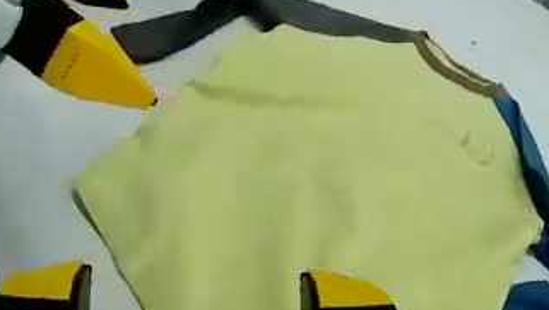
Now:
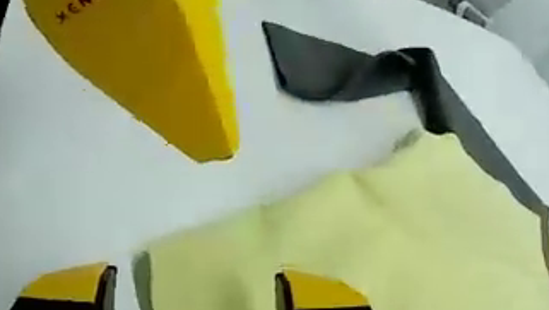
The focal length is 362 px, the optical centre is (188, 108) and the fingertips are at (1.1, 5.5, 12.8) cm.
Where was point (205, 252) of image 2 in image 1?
[109, 170]
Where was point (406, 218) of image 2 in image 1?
[255, 97]
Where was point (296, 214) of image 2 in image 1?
[161, 128]
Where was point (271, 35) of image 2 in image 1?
[118, 34]
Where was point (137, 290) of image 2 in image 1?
[77, 206]
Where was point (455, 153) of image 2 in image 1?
[292, 35]
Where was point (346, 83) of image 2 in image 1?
[176, 38]
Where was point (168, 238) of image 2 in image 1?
[85, 173]
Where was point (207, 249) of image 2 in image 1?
[110, 168]
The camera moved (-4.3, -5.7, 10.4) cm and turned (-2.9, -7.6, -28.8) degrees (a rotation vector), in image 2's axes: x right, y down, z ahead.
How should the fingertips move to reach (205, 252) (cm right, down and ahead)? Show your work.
In image 1: (109, 170)
Lens distortion: small
Corrected for the turn = (109, 170) rotated by (2.9, 7.6, 28.8) degrees = (142, 118)
Parallax in y = 118 - 252 = -134 px
Pixels from centre = 118 - 108 = 10 px
Depth = (focal length * move down - pixels from centre * move ahead) / parallax = (362 * (-5.7) - 10 * 10.4) / (-134) = (-2063.4 - 104) / (-134) = -2167.4 / (-134) = 16.2 cm
Right of the camera ~ 0.8 cm
Down from the camera ~ 6.8 cm
Offset = (right, down, depth) - fingertips = (0.8, 6.8, 16.2) - (1.1, 5.5, 12.8) = (-0.3, 1.3, 3.4) cm
Is that point where the fingertips would close? no
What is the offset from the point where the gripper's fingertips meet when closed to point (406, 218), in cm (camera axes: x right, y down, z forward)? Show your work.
In image 1: (255, 97)
Lens distortion: too large to triangulate
Depth ~ 19.3 cm
Right of the camera ~ 13.9 cm
Down from the camera ~ 7.0 cm
Offset = (right, down, depth) - fingertips = (13.9, 7.0, 19.3) - (1.1, 5.5, 12.8) = (12.8, 1.5, 6.5) cm
Is that point where the fingertips would close? no
